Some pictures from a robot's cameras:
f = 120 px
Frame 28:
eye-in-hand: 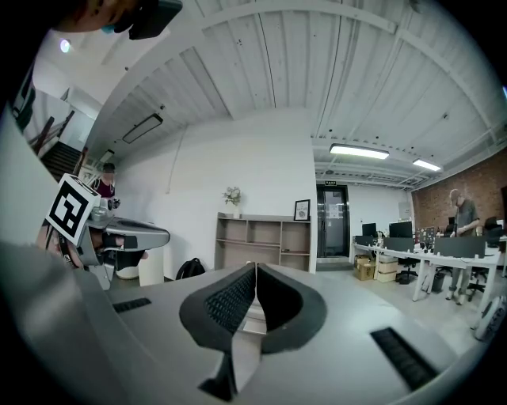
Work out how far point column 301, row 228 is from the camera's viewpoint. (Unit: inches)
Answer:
43.4 inches
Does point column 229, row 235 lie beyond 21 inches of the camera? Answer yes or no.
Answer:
yes
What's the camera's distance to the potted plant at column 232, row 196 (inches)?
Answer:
45.1 inches
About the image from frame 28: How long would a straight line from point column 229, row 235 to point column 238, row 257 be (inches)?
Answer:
9.5 inches
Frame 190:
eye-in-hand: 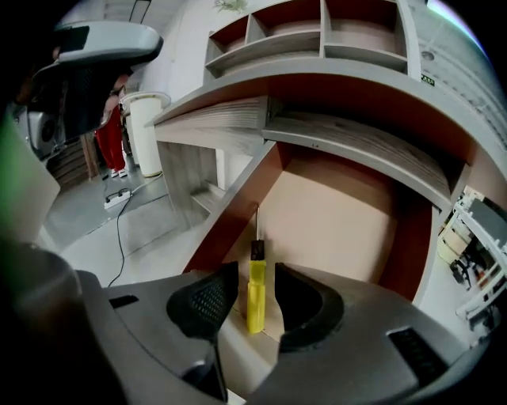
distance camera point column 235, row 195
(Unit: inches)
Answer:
4.5 inches
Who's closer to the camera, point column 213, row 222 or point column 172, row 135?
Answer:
point column 213, row 222
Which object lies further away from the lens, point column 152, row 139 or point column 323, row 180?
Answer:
point column 152, row 139
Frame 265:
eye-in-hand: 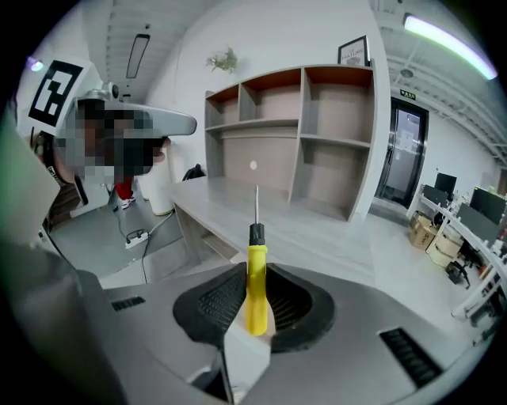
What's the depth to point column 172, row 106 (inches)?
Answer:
44.1 inches
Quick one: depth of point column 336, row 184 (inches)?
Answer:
19.1 inches
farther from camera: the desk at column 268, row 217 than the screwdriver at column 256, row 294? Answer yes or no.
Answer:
yes
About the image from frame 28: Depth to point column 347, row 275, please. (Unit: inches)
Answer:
94.2 inches
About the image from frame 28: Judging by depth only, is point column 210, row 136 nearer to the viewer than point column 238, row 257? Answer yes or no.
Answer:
no
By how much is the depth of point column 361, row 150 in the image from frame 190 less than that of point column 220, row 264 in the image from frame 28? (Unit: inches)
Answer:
42.4 inches
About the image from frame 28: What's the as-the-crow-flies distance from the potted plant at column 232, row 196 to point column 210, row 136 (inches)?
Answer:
43.8 inches
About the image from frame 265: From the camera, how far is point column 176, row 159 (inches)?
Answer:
54.3 inches
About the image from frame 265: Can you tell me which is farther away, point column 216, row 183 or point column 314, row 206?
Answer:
point column 216, row 183
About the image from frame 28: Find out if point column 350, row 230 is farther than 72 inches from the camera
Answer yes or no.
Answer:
yes
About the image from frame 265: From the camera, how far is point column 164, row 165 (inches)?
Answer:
39.7 inches
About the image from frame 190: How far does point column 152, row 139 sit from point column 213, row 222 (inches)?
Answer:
49.5 inches
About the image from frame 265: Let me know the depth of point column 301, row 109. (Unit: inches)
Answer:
14.0 inches
